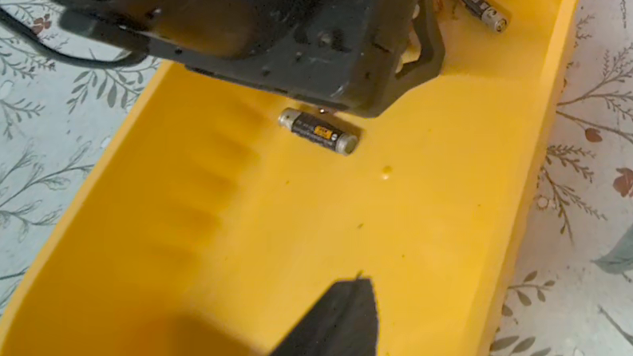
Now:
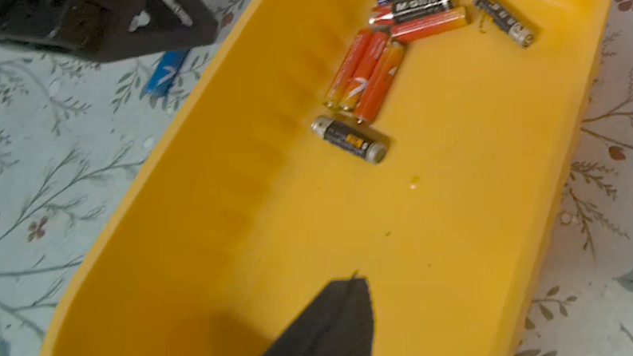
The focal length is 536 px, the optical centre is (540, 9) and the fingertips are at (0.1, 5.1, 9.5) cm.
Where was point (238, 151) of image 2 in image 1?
[201, 147]
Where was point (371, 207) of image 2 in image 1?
[342, 199]
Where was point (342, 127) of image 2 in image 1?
[310, 119]
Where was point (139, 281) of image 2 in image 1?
[94, 284]
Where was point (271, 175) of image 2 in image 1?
[237, 170]
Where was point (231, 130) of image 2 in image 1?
[193, 126]
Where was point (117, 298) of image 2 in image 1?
[70, 303]
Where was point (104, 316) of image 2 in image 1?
[56, 321]
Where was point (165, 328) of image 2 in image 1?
[123, 332]
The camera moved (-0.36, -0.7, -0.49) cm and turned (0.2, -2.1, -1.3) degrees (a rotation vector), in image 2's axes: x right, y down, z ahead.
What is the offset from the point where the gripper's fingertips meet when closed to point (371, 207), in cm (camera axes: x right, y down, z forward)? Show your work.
In image 1: (342, 199)
Lens distortion: small, but non-square pixels can throw off triangulation
Depth: about 25.9 cm
Right of the camera: about -8.2 cm
Down from the camera: about 8.9 cm
From the fingertips = (right, down, depth) - fingertips = (-8.2, 8.9, 25.9) - (0.1, 5.1, 9.5) = (-8.3, 3.8, 16.4) cm
Is that point where the fingertips would close? no
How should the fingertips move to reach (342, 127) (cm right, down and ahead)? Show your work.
In image 1: (310, 119)
Lens distortion: small, but non-square pixels can throw off triangulation
Depth: about 27.4 cm
Right of the camera: about -10.2 cm
Down from the camera: about 5.6 cm
From the fingertips = (right, down, depth) - fingertips = (-10.2, 5.6, 27.4) - (0.1, 5.1, 9.5) = (-10.3, 0.5, 17.9) cm
Is that point where the fingertips would close? no
